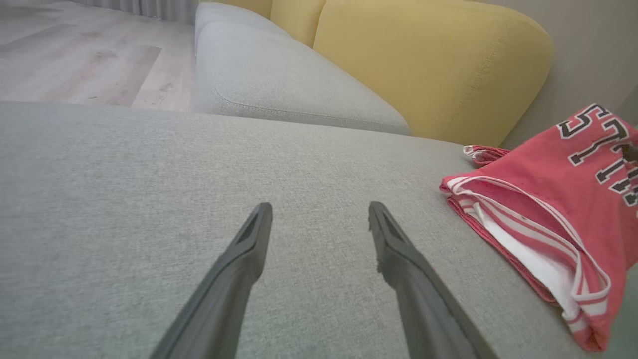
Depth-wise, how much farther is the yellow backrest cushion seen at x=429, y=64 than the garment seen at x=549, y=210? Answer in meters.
0.476 metres
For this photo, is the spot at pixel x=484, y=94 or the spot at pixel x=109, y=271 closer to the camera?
the spot at pixel x=109, y=271
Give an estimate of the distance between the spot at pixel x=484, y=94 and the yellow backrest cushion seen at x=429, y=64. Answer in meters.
0.178 metres
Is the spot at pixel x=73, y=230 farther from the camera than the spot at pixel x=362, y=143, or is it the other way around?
the spot at pixel x=362, y=143
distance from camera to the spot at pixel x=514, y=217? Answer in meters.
0.235 metres
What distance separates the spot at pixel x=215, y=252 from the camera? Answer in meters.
0.151 metres
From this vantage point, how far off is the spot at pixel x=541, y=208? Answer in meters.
0.230 metres
